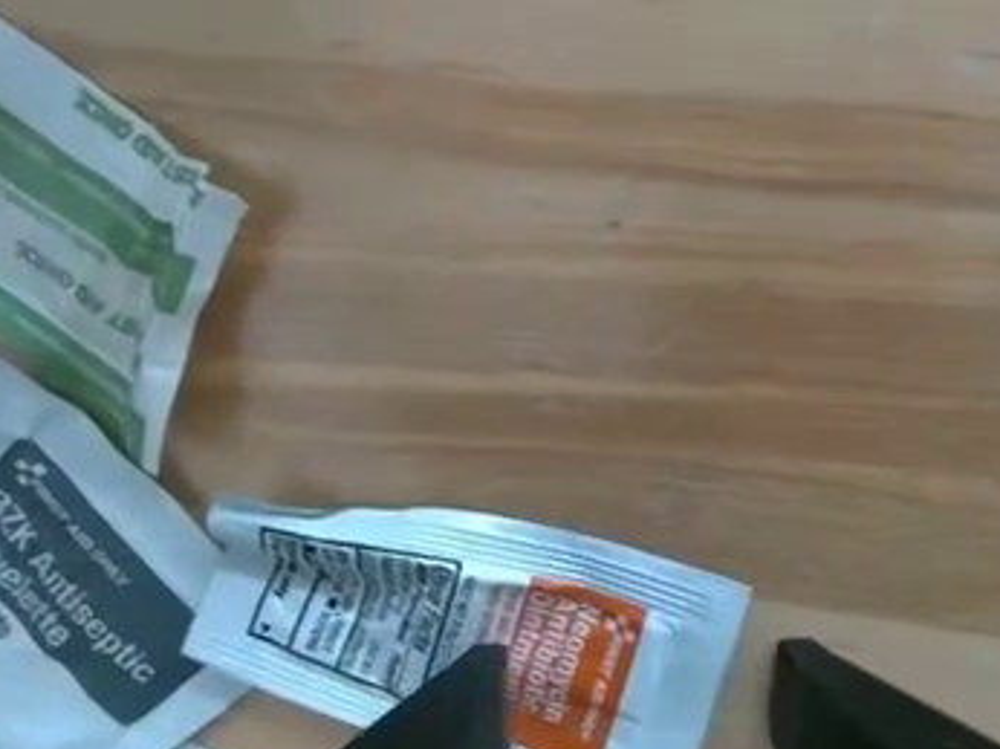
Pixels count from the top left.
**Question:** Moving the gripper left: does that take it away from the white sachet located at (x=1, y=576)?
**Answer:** no

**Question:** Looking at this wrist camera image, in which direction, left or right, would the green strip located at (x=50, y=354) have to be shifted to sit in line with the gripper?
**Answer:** right

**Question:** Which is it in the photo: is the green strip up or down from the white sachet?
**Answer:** up

